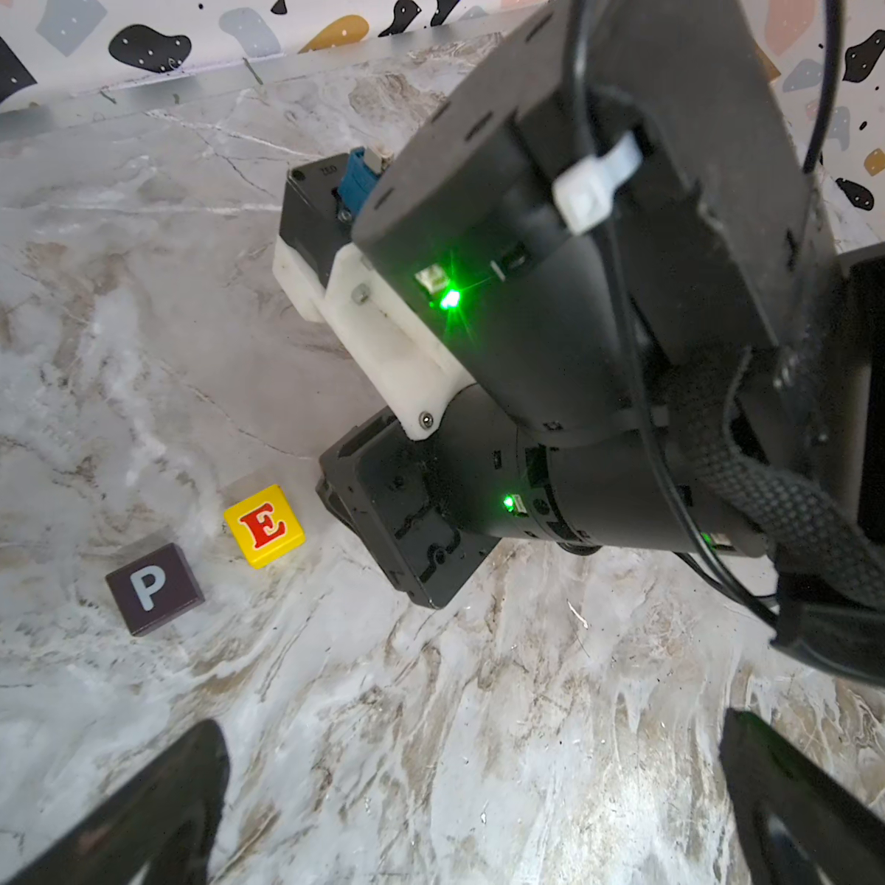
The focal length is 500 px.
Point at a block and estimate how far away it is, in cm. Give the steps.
Pixel: (262, 523)
Endpoints: (249, 498), (280, 556)
Apparent span = √((280 − 249)² + (556 − 498)²) = 66 px
Real span ≈ 3.1 cm
Distance from the camera = focal length × real span ÷ apparent span = 500 × 3.1 ÷ 66 = 23.5 cm
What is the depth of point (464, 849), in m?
0.24
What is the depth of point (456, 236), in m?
0.08
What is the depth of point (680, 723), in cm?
29.5
